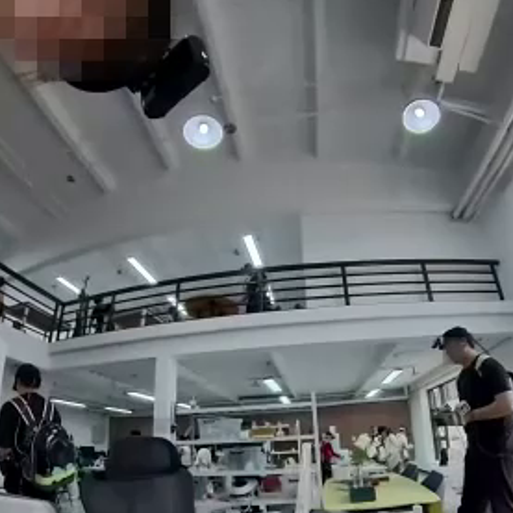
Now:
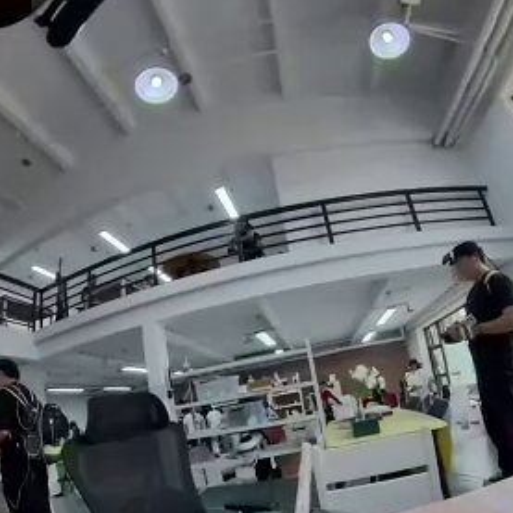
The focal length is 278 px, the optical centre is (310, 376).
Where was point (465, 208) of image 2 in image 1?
[477, 281]
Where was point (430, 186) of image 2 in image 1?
[445, 257]
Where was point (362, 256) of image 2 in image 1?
[373, 320]
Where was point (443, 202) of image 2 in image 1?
[456, 274]
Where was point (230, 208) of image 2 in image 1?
[255, 255]
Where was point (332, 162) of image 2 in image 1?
[356, 226]
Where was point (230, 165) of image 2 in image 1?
[261, 216]
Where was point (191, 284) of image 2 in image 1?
[209, 326]
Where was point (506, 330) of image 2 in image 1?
[498, 416]
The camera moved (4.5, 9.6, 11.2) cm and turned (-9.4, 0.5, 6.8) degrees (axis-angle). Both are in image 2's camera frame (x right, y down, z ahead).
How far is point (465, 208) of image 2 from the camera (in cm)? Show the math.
Match in image 1: (477, 281)
Lens distortion: too large to triangulate
Estimated depth ≈ 362.1 cm
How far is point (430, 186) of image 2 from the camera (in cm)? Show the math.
Match in image 1: (445, 257)
Lens distortion: too large to triangulate
Estimated depth ≈ 371.9 cm
